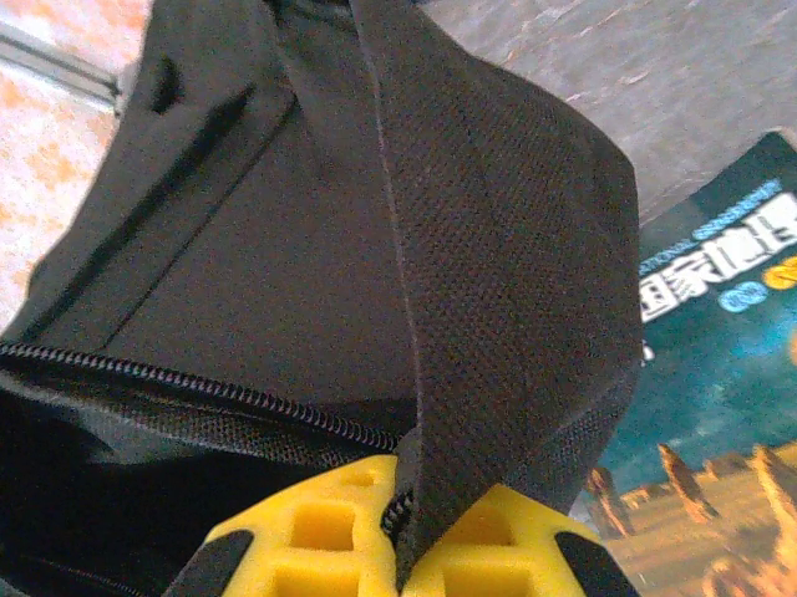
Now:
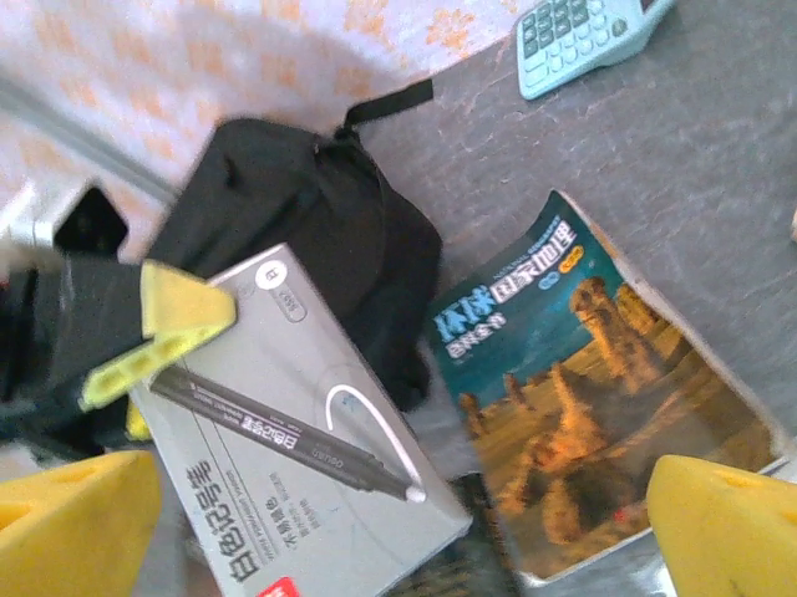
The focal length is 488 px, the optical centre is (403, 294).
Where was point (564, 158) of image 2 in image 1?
[758, 38]
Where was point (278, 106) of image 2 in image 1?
out of view
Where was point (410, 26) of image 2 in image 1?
out of view
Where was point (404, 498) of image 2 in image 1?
out of view
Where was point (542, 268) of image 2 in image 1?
[726, 270]
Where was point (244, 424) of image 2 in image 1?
out of view
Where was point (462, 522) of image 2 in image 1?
out of view
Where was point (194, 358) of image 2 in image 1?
out of view
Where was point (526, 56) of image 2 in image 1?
out of view
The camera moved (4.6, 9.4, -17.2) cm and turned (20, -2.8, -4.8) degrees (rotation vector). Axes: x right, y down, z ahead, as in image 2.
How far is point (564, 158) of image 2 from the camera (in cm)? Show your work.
Match in image 1: (758, 38)
Lens distortion: small
With the camera's turn undone = (758, 38) rotated by (-20, 2.8, 4.8) degrees = (770, 251)
Disparity in x = 770 - 564 = 206 px
Pixels from centre = 770 - 403 = 367 px
Depth = (focal length * move right - pixels from centre * move ahead) / disparity = (488 * 4.6 - 367 * (-17.2)) / 206 = (2244.8 - (-6312.4)) / 206 = 8557.2 / 206 = 41.5 cm
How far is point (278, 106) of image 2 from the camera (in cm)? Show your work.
Match in image 1: out of view, so can't triangulate
Depth ~ 66.5 cm
